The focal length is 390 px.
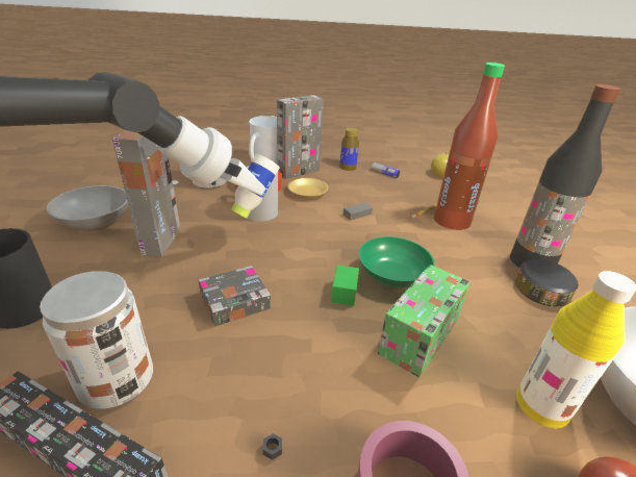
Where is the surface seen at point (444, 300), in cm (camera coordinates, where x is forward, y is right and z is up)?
(49.8, 16.1, -7.8)

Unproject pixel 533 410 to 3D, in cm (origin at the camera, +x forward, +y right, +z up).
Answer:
(44.0, 24.3, -19.4)

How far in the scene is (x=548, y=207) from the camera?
620 millimetres

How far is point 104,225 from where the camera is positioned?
2.356ft

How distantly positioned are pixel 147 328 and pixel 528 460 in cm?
47.9

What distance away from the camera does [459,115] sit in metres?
1.50

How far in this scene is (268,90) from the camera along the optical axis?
1673mm

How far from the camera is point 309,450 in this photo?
40.5 cm

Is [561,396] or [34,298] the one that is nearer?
[561,396]

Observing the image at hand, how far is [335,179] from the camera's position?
960 mm

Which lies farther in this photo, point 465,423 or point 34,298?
point 34,298

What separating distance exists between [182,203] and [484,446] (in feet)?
2.23

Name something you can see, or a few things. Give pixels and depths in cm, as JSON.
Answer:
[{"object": "bottle", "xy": [576, 352], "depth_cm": 38.0}, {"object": "box", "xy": [422, 319], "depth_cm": 46.8}, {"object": "bowl", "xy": [395, 260], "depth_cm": 68.3}]

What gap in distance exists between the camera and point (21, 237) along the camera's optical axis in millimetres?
532

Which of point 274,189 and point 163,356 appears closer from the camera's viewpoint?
point 163,356

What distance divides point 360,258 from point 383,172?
1.389ft

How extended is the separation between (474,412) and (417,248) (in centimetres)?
28.9

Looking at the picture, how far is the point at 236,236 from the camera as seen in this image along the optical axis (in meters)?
0.73
